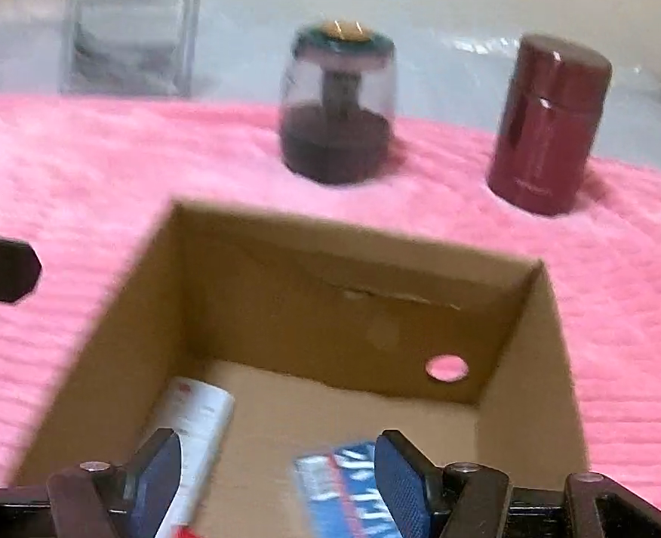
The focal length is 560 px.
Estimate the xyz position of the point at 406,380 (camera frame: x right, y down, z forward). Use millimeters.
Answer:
(51, 74, 372)

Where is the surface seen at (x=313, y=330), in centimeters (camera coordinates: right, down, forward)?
(-1.0, 3.8, 35.2)

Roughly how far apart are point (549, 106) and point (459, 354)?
35.2 centimetres

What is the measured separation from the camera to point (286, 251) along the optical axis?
12.51 inches

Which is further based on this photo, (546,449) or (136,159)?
(136,159)

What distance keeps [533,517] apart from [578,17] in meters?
1.42

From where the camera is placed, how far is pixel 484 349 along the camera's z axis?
13.63 inches

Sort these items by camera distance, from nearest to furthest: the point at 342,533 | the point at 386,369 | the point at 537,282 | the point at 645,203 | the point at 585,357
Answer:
the point at 342,533 → the point at 537,282 → the point at 386,369 → the point at 585,357 → the point at 645,203

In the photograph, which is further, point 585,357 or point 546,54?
point 546,54

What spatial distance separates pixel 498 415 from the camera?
1.075ft

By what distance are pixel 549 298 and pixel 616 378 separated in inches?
7.62

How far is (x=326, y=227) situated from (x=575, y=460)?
17.4 centimetres

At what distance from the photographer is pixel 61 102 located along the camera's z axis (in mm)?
722

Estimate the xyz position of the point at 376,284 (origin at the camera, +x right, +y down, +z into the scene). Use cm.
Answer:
(2.6, 0.9, 32.2)

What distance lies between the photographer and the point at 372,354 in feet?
1.18

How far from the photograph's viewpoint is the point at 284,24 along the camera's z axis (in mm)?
1173

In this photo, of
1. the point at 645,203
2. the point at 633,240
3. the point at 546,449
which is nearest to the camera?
the point at 546,449

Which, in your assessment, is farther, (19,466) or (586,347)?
(586,347)

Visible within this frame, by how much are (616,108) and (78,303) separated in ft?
3.53

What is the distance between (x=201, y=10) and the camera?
1237 mm

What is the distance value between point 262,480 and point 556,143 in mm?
470

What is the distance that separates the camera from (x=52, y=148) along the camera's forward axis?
23.92 inches

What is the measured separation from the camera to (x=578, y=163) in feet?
1.95
